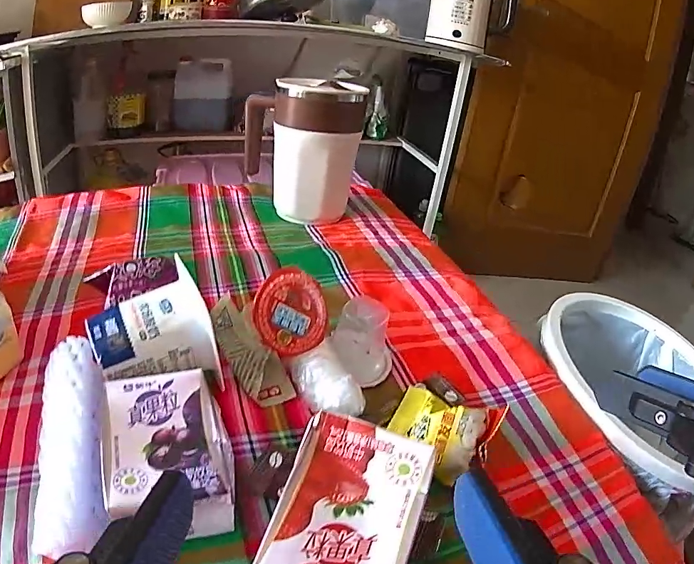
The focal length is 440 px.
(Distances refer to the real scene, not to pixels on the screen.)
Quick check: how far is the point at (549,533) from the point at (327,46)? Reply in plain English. It's about 1.384 metres.
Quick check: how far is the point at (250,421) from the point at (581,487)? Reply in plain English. It's about 0.194 metres.
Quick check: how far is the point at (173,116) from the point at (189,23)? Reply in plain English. It's about 0.418 metres.
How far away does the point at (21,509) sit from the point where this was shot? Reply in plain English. The camera is 0.142 metres from the point at (21,509).
